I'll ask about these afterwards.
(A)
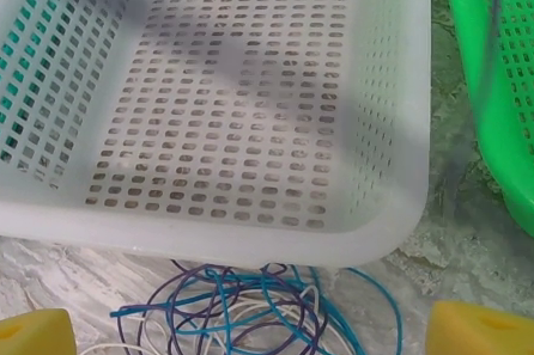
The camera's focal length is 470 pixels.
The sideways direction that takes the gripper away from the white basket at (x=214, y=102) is right.
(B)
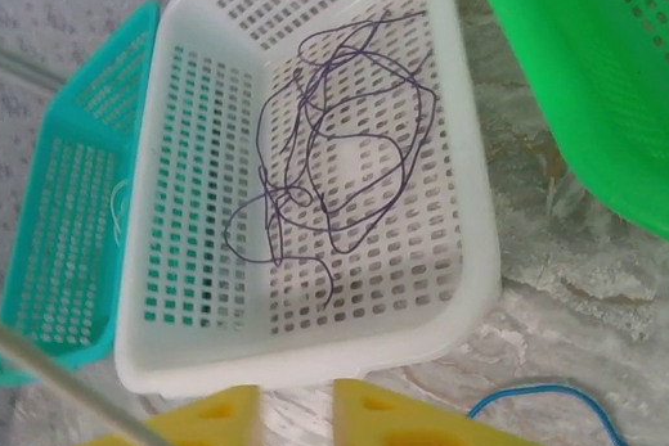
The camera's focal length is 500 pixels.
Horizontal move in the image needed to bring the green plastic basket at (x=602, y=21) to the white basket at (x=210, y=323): left.
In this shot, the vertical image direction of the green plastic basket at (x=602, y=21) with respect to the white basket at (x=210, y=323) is up.
